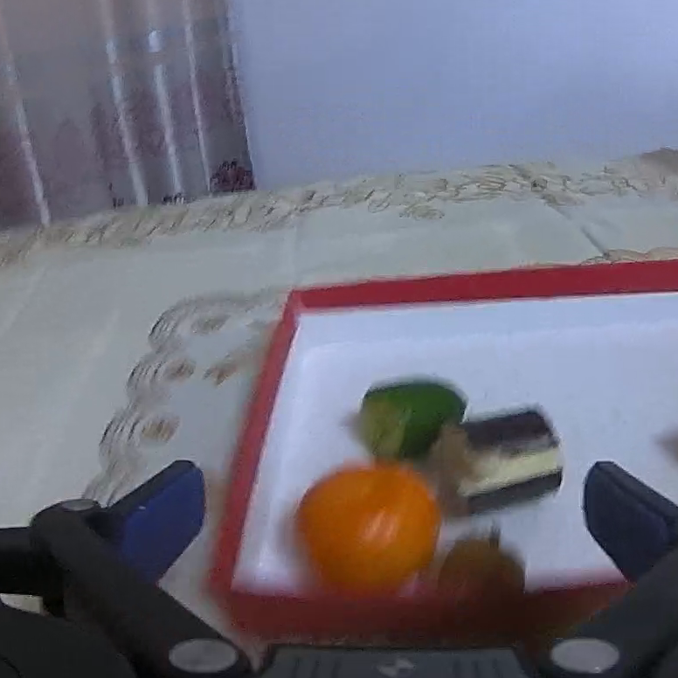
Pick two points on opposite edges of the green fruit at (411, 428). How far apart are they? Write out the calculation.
Physical size ≈ 3.0 cm
Edges: (411, 380), (411, 458)
Size in the image = 458 - 380 = 78 px
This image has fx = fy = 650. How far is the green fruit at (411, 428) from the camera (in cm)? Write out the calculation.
Depth = focal length × physical size / size in the image = 650 × 3.0 / 78 = 25.0 cm
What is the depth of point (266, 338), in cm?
35.4
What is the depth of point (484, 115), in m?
1.12
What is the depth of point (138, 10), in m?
1.01
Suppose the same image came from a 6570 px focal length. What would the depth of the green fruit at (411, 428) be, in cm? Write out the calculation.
Depth = focal length × physical size / size in the image = 6570 × 3.0 / 78 = 252.7 cm
